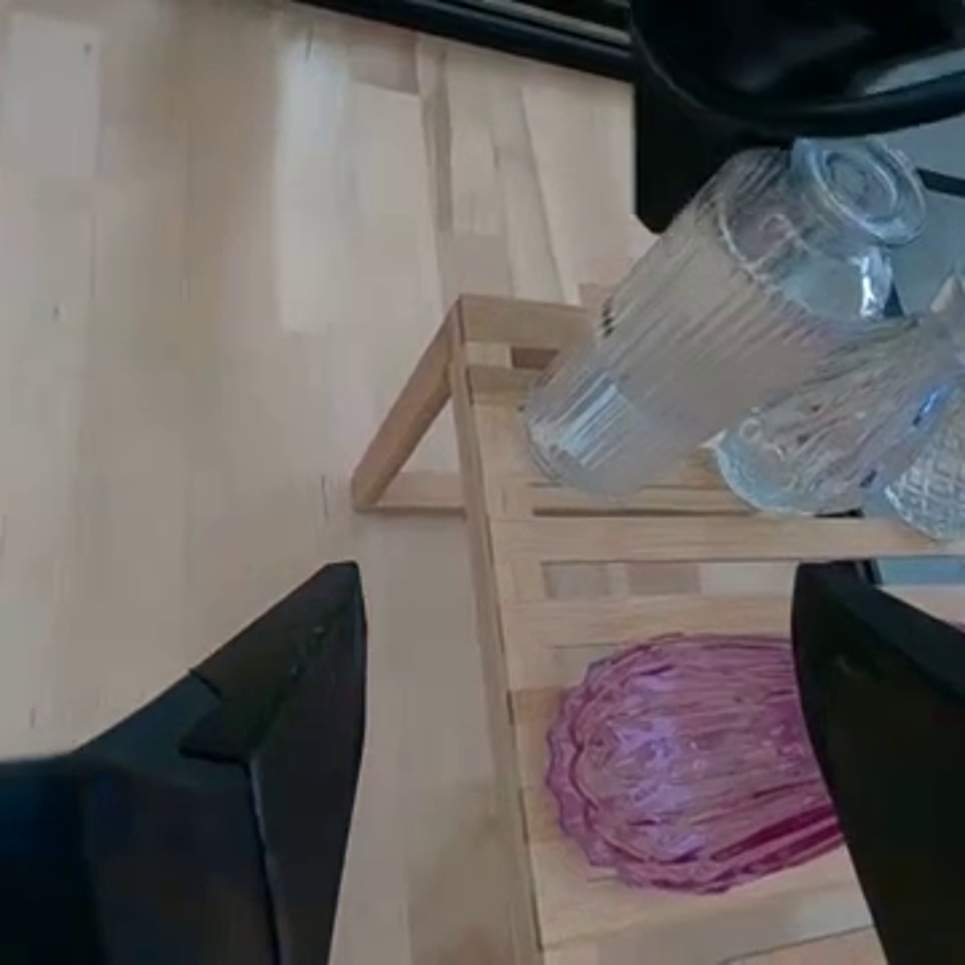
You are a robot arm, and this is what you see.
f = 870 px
Question: Give the fingertip-relative position of the ribbed pink vase at pixel (690, 792), gripper frame. A rough figure will do.
Answer: Right 4 centimetres, then down 10 centimetres, then forward 9 centimetres

